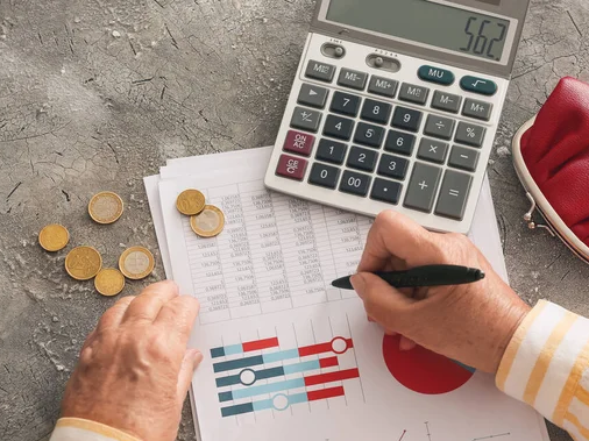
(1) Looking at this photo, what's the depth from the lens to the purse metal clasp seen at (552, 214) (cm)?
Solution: The camera is 73.4 cm from the purse metal clasp seen at (552, 214).
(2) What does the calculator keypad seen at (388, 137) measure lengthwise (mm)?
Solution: My estimate is 127 mm.
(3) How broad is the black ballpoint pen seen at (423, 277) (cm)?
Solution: That'd be about 1.1 cm.
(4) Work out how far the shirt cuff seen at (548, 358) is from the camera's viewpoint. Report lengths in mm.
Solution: Close to 673 mm.
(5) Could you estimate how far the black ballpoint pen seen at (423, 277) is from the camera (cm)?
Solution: The black ballpoint pen seen at (423, 277) sits about 66.5 cm away.
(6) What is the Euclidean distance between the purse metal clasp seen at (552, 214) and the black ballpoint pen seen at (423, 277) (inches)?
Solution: Around 4.8 in, point to point.
